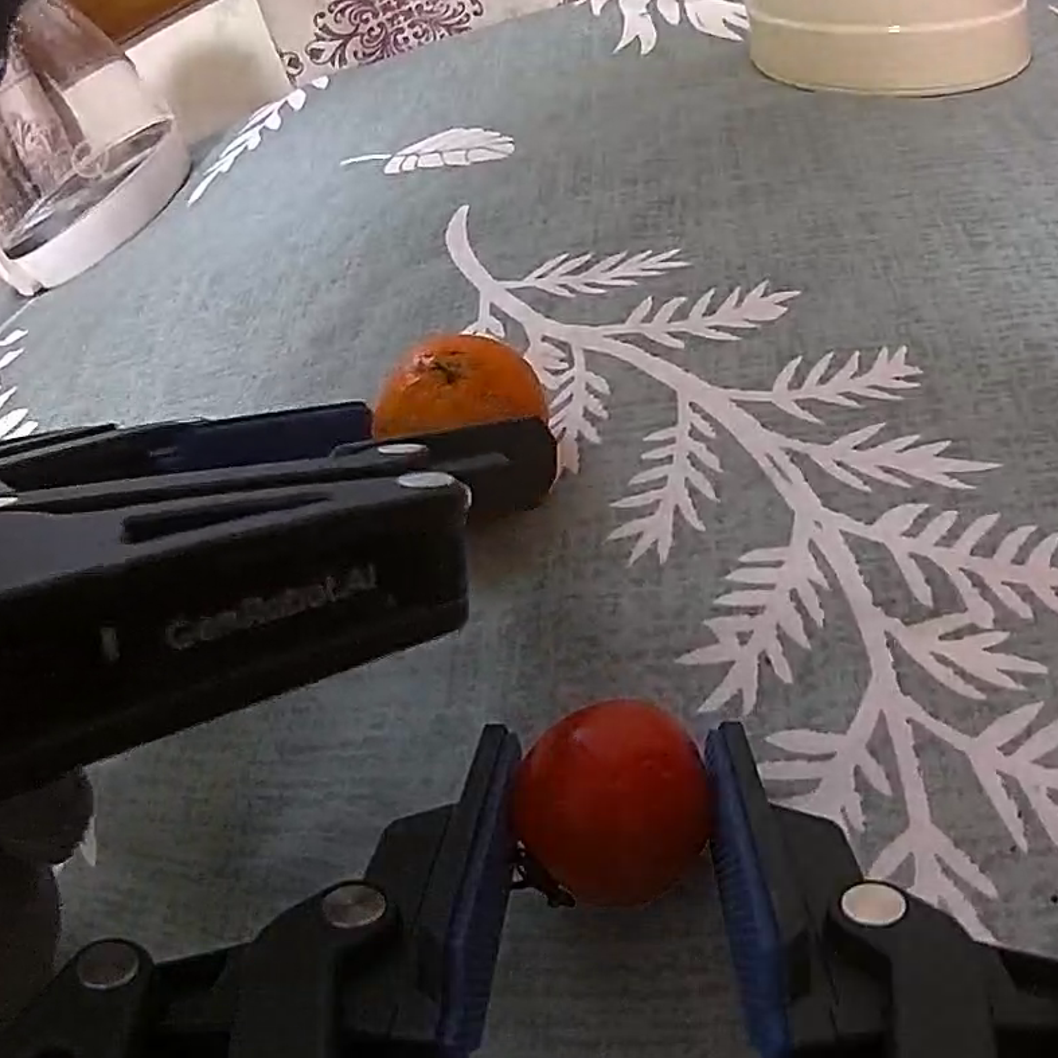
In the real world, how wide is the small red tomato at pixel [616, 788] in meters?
0.027
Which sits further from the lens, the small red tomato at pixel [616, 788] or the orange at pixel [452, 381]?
orange
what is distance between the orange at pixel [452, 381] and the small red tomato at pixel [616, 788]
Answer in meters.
0.094
